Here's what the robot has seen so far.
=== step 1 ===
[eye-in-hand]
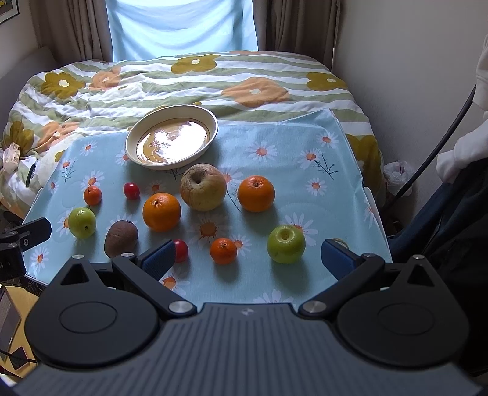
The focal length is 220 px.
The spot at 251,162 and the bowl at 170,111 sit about 23.9 cm from each other.
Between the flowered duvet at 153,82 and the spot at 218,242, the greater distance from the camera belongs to the flowered duvet at 153,82.
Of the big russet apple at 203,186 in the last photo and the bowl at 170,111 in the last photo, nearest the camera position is the big russet apple.
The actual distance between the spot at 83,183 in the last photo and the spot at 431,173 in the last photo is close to 104.3 cm.
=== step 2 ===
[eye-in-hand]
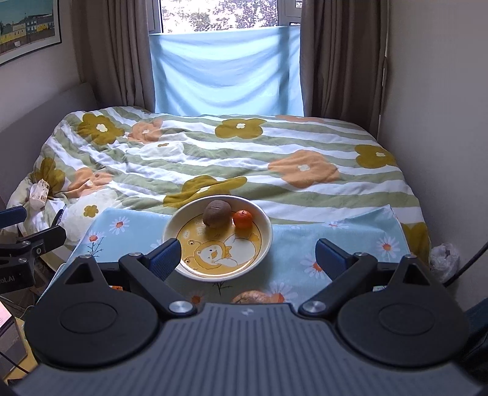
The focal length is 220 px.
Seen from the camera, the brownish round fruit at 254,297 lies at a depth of 26.8 cm.
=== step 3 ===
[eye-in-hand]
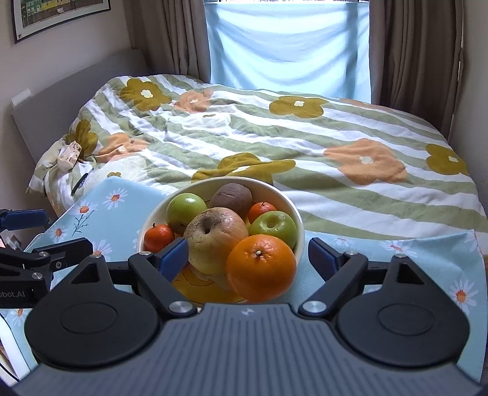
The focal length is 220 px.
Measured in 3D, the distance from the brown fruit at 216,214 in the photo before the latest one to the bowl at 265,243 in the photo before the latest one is 10.7 cm.
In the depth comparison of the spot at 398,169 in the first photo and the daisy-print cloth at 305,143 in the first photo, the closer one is the daisy-print cloth at 305,143 in the first photo.
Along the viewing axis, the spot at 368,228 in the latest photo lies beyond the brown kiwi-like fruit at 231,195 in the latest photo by 18.6 cm.
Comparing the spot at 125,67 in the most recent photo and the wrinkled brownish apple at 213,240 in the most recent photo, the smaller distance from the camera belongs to the wrinkled brownish apple at 213,240 in the most recent photo.
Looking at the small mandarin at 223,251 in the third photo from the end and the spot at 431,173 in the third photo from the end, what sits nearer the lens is the small mandarin at 223,251 in the third photo from the end.
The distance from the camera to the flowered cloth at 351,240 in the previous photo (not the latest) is 40.2 cm.
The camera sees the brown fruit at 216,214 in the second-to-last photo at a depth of 42.4 cm.
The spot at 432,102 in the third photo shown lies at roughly 90.2 cm from the camera.
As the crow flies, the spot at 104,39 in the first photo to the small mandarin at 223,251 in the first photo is 181.5 cm.
